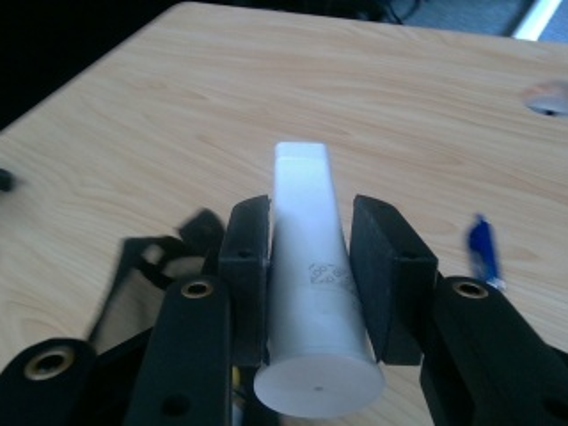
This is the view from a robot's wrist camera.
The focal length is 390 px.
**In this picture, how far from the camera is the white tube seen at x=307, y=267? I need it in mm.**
about 94 mm

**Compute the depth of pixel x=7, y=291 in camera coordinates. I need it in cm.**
about 31.3 cm

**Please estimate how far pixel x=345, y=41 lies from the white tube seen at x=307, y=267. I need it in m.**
about 0.421 m

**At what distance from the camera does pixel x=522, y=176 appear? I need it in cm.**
about 28.9 cm

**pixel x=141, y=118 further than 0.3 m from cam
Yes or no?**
yes

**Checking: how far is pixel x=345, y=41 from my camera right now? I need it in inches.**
about 17.8 in

